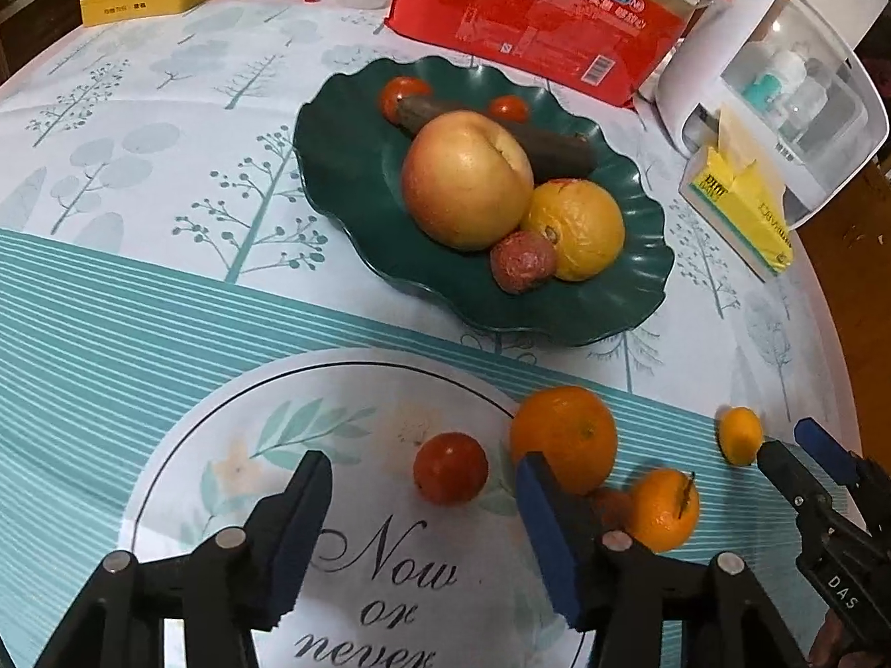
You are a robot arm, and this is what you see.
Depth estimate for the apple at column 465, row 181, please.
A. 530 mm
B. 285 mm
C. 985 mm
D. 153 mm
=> D
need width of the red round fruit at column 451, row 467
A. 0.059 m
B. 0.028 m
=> B
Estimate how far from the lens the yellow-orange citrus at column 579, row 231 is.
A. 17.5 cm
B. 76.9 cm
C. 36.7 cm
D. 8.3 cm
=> A
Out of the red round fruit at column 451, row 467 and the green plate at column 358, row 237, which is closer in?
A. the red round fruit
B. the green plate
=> A
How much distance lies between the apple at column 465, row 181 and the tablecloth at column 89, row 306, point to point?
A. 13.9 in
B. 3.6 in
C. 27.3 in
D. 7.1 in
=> D
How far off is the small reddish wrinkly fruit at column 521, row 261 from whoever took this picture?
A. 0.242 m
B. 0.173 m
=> B
